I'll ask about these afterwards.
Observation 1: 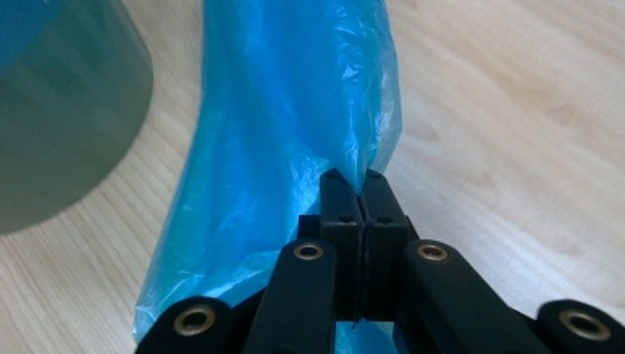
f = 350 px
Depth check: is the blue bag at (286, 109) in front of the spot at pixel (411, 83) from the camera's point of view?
Yes.

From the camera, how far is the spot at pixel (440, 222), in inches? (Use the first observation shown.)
6.8 inches.

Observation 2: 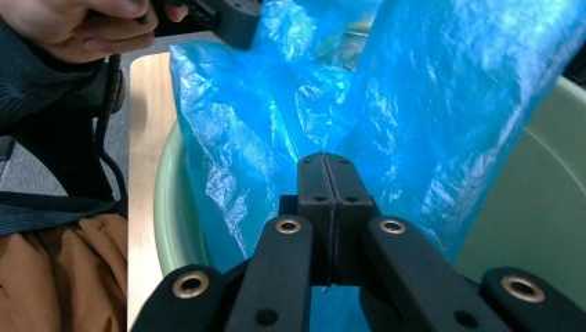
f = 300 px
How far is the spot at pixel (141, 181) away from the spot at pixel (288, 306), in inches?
13.8 inches.

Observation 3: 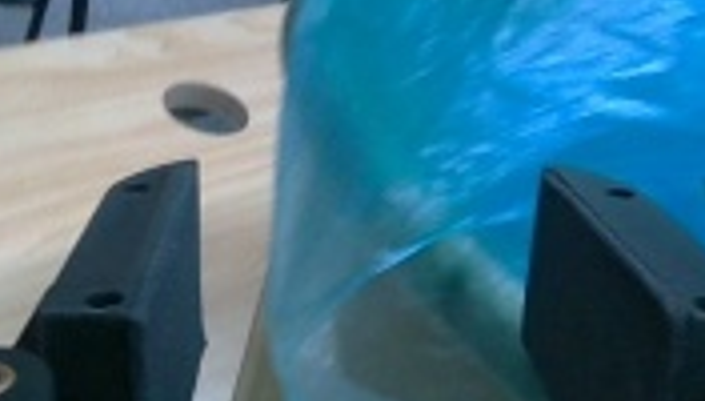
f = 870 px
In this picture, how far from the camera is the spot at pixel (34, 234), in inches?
14.5 inches.

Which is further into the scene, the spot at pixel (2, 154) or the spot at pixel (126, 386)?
The spot at pixel (2, 154).

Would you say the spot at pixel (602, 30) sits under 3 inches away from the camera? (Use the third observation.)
No.

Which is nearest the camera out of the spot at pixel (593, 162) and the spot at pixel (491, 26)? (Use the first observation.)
The spot at pixel (593, 162).

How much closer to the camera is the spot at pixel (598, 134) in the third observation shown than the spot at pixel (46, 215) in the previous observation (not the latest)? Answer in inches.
8.2 inches.

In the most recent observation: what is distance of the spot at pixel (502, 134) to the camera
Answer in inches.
5.6 inches.

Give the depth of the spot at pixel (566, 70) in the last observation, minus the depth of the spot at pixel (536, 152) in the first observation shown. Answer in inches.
-1.2 inches.

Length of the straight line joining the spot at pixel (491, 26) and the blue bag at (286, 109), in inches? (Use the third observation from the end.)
5.7 inches.

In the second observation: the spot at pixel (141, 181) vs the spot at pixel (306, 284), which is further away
The spot at pixel (141, 181).

